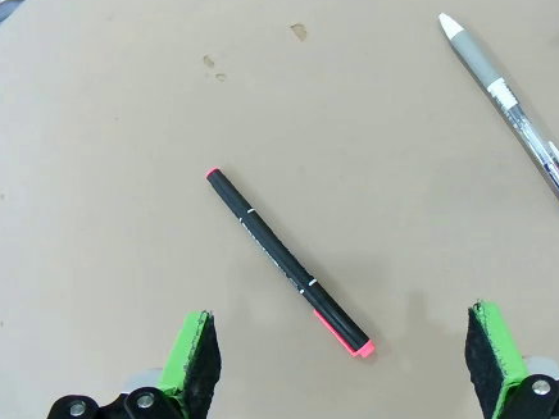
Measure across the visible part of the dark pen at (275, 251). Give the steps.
True size ≈ 13.3 cm
Edges: (206, 173), (368, 355)
Size in pixels = √((368 − 206)² + (355 − 173)²) = 244 px
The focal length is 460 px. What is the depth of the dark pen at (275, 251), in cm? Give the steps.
Distance from the camera = focal length × true size / size in pixels = 460 × 13.3 / 244 = 25.1 cm
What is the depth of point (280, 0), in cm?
27.0
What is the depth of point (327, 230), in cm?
25.0
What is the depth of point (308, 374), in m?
0.242
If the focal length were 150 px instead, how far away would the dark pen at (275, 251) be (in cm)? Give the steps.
Distance from the camera = focal length × true size / size in pixels = 150 × 13.3 / 244 = 8.2 cm
